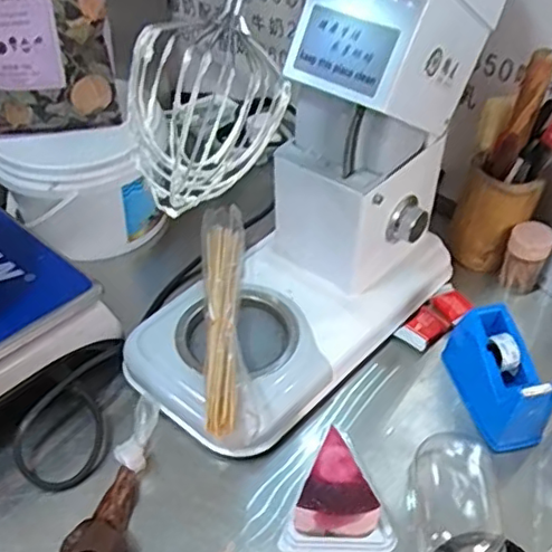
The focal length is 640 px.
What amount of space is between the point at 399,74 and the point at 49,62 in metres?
0.42

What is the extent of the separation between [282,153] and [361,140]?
102 millimetres

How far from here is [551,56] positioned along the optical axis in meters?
0.71

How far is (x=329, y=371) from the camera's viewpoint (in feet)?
2.31

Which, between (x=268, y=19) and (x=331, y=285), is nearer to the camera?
(x=331, y=285)

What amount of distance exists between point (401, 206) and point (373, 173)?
0.242 feet

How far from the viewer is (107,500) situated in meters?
0.60

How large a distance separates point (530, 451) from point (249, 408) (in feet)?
1.03

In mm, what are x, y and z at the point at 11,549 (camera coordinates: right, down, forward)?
(-258, 266, 585)

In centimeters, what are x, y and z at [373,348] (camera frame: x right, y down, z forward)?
(11.5, 8.6, 75.2)

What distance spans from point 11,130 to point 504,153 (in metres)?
0.59

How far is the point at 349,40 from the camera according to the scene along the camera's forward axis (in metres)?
0.65

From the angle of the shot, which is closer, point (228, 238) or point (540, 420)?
point (540, 420)

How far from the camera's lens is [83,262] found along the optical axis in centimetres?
89.4

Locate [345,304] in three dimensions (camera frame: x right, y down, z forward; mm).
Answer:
(83, 36, 765)

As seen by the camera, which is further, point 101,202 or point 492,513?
point 101,202

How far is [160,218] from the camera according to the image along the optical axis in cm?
91.8

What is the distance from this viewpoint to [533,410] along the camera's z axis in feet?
2.05

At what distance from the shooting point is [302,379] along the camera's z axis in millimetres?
687

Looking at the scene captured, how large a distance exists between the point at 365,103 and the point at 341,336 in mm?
252

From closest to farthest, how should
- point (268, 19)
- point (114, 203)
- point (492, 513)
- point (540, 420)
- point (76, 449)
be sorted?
point (492, 513) → point (540, 420) → point (76, 449) → point (114, 203) → point (268, 19)

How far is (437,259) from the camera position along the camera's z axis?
82.7 centimetres

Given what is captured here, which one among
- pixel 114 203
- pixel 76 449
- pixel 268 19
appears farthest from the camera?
pixel 268 19
